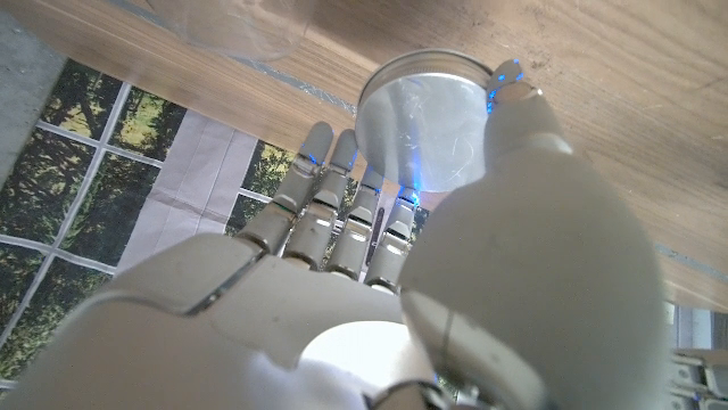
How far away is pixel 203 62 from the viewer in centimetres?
33.1

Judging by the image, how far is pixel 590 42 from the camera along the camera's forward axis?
0.16m

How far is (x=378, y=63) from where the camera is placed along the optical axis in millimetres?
234

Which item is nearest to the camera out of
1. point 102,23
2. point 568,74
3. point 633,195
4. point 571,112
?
point 568,74

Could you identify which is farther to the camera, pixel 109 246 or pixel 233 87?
pixel 109 246

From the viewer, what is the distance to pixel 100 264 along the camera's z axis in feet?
1.51

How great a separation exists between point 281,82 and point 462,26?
0.722 feet

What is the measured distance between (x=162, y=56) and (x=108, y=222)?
314mm

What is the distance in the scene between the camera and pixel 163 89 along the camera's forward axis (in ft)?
1.51

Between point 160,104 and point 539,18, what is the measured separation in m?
0.64

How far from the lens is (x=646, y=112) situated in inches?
7.48

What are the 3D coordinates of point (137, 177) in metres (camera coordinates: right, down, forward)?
(-0.444, -0.065, 0.488)

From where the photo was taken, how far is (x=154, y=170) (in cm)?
49.5

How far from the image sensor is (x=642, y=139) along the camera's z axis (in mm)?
213

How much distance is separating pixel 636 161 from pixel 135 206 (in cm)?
73.1

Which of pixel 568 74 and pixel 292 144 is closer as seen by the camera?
pixel 568 74

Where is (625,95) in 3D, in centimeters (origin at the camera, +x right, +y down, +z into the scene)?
(18.5, -7.9, 18.3)
